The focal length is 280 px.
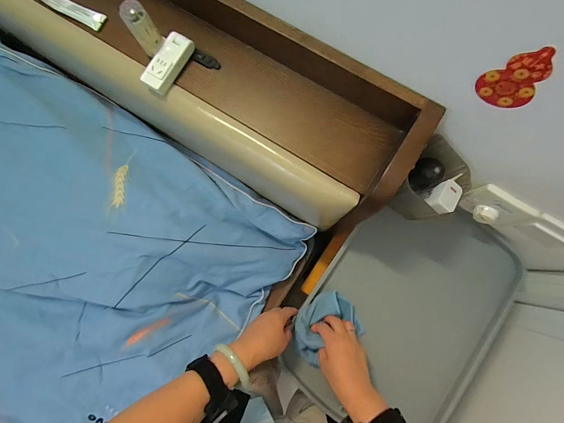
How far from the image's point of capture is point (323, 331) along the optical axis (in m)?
0.458

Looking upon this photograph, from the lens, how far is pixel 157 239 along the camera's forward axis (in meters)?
0.550

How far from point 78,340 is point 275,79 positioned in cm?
65.8

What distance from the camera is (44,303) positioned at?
0.644 m

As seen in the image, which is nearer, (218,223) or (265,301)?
(218,223)

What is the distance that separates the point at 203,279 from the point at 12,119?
1.768ft

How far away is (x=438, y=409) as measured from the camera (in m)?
0.488

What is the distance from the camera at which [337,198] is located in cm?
39.8

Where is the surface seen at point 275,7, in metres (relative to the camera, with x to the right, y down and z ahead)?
(-0.012, -0.382, 0.517)

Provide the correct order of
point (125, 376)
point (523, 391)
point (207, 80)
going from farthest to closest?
1. point (125, 376)
2. point (523, 391)
3. point (207, 80)

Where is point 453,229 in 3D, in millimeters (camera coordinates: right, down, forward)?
(335, 36, 542)

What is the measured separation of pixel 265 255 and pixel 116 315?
329mm

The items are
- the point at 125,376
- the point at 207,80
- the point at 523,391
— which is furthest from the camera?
the point at 125,376

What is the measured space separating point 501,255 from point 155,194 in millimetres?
687

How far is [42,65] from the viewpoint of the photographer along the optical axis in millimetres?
655

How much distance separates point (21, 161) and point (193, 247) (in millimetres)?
426

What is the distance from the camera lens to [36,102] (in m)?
0.611

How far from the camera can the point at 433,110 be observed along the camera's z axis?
34.4 centimetres

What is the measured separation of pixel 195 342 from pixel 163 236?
0.257 m

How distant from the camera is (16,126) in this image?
23.62 inches

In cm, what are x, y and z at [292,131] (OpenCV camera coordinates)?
(1.6, -11.8, 41.1)

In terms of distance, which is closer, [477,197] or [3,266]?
[477,197]

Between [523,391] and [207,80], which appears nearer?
[207,80]
